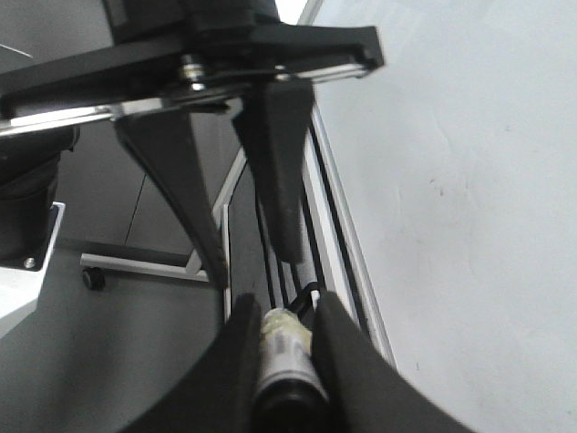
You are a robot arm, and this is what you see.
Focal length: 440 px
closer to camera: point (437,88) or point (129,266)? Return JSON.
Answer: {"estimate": "point (437,88)"}
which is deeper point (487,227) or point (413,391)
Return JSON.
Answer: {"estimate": "point (487,227)"}
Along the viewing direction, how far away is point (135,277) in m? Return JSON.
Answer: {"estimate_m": 1.250}
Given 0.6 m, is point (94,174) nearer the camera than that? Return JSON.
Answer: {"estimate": false}
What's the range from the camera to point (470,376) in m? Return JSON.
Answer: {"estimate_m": 0.311}
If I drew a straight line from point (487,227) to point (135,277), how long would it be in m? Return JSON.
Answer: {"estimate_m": 1.101}
